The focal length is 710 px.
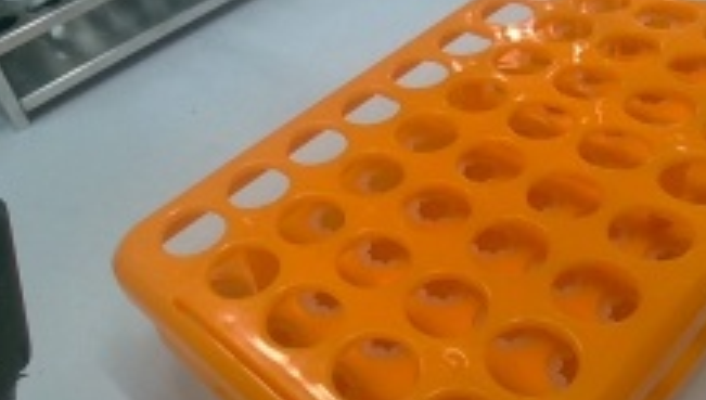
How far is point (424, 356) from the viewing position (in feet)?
0.48

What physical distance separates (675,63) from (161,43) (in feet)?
0.83

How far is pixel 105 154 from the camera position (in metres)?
0.30

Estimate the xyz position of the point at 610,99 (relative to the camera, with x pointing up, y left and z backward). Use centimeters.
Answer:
(2.8, -7.2, -20.3)

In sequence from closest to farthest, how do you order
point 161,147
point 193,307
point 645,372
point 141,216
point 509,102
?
point 645,372
point 193,307
point 509,102
point 141,216
point 161,147

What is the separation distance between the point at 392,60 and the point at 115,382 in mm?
135

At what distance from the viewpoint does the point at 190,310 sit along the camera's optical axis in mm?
165

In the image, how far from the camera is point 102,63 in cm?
34.3

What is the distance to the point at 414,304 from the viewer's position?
16.0 centimetres

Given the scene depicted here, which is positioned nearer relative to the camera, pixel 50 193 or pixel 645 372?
pixel 645 372

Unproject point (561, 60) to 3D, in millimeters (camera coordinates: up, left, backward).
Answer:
(42, -63, -220)

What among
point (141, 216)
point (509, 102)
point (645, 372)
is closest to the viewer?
point (645, 372)

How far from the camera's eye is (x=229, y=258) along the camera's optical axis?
17.7 centimetres

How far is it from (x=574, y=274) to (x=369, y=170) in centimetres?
6.5

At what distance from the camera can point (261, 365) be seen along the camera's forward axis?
15.0 cm

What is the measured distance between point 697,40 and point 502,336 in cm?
12.5

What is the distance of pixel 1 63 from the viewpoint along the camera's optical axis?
0.31m

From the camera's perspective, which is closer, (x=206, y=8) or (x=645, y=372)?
(x=645, y=372)

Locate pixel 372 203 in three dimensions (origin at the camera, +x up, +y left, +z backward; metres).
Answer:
(-0.001, -0.005, -0.183)

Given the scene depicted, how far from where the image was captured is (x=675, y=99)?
203 mm

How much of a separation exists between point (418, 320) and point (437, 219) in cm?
3.7

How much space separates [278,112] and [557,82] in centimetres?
13.3

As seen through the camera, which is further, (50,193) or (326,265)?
(50,193)
